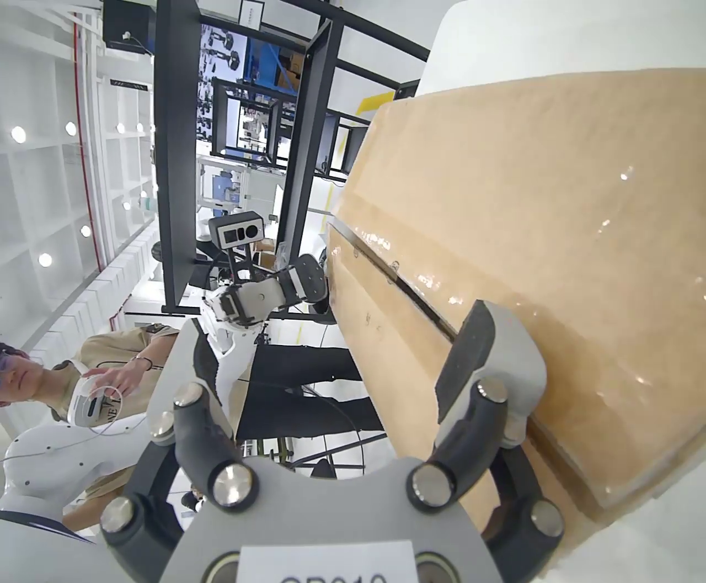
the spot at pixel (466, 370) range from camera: 3.2 inches
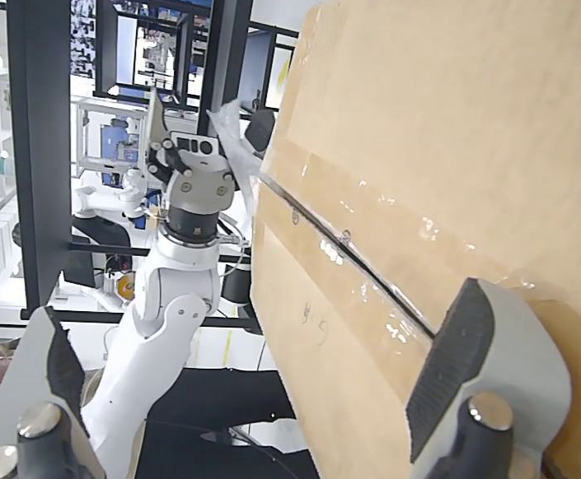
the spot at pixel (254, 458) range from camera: 36.5 inches
